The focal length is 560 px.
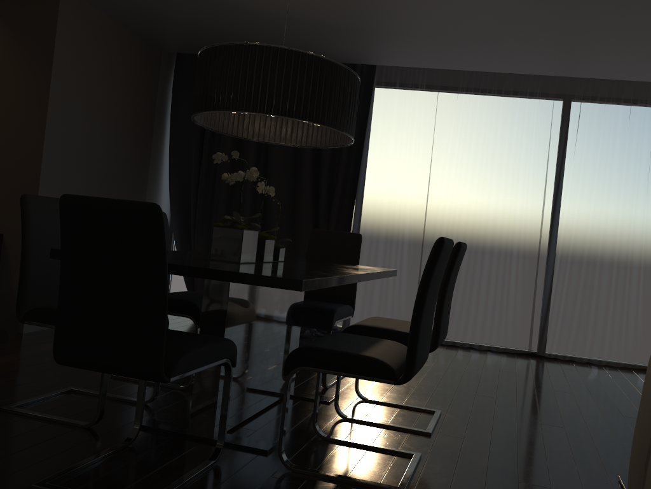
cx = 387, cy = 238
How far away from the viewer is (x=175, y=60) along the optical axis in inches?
219

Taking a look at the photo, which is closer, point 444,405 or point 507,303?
point 444,405

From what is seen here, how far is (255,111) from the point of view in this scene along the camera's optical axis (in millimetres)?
2418

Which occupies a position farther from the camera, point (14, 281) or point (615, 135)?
point (615, 135)

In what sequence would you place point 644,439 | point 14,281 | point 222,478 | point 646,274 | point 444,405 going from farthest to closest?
point 646,274, point 14,281, point 444,405, point 222,478, point 644,439

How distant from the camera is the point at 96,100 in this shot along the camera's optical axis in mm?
4499

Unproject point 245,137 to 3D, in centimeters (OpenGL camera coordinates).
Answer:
(-79, 57, -312)

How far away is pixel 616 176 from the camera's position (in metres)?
5.18

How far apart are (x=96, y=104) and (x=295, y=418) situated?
322 cm

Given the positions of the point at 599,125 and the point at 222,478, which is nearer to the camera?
the point at 222,478

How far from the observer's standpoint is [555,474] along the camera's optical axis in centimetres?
242

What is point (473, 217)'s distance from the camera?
537 centimetres

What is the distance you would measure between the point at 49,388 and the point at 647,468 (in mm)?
2796

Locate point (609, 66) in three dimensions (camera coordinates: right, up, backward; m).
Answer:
(1.77, 1.37, -4.45)

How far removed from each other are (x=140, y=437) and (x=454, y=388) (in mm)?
2060

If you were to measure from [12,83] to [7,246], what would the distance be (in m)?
1.18

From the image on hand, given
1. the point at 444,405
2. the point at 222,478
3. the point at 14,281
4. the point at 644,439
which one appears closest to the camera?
the point at 644,439

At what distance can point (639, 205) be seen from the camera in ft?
17.0

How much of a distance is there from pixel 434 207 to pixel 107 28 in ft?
10.5

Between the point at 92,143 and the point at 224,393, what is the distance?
3.18 metres

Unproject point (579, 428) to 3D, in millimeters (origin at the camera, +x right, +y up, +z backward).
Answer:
(1081, -1062, -3144)

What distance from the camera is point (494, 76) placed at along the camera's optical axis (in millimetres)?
5385

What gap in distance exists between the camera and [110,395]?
2.80 m
